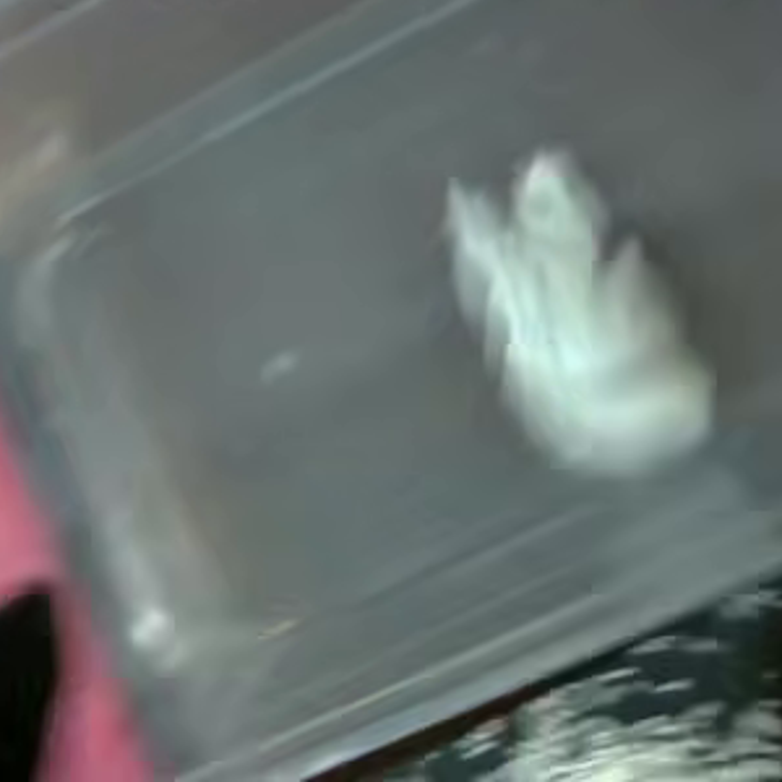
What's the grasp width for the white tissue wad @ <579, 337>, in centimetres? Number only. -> 6.0
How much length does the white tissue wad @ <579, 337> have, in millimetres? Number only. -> 95
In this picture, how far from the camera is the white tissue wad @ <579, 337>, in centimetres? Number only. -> 26.5
